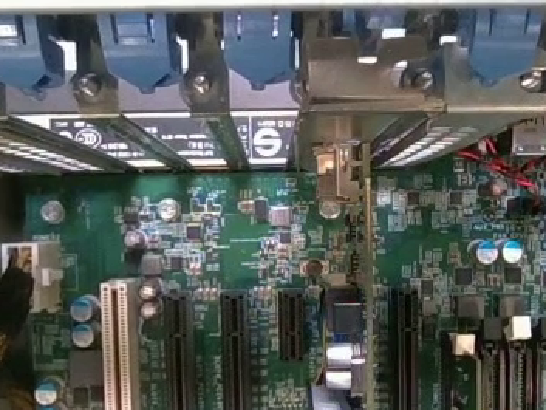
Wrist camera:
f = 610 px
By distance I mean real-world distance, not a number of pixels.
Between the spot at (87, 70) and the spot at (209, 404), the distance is 14.5 cm.
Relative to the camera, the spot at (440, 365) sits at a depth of 22.0 cm.
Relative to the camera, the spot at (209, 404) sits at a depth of 22.0 cm.
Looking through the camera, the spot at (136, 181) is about 22.4 cm away.
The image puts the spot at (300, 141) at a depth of 16.1 cm.
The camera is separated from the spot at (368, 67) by 11.4 cm.
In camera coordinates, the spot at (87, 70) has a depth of 11.3 cm.
